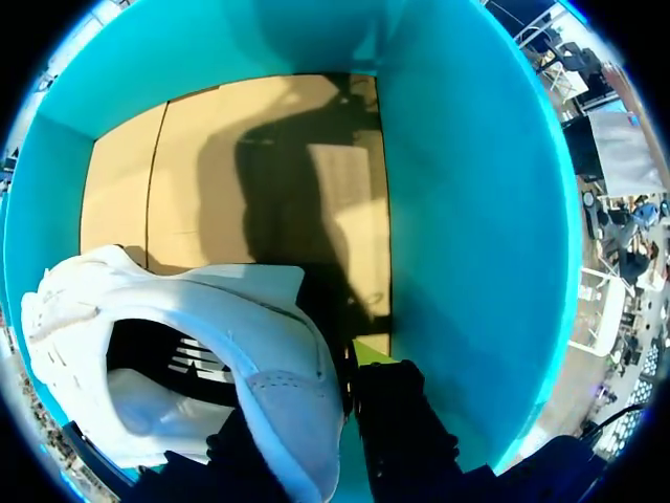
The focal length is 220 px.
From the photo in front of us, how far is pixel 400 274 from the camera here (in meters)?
0.148

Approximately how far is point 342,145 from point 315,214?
0.196 feet

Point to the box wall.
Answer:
(471, 209)

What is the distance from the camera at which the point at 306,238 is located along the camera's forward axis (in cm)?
15.7

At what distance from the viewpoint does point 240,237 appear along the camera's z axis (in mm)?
153

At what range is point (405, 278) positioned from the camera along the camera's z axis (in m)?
0.140

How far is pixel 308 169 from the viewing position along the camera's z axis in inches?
6.12

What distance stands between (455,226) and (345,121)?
12.8cm

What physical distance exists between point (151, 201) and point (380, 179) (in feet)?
0.654

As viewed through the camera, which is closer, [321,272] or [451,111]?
[451,111]

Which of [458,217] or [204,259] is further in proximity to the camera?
[204,259]

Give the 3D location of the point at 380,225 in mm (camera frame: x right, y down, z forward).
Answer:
(35, -23, 161)

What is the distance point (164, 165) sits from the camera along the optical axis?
14.3 cm

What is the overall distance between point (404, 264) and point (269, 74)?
201mm

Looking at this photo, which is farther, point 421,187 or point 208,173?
point 208,173

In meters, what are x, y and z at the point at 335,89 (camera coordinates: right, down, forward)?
(0.002, -0.147, 0.154)

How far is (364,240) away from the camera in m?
0.161

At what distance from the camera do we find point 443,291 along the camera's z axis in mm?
96
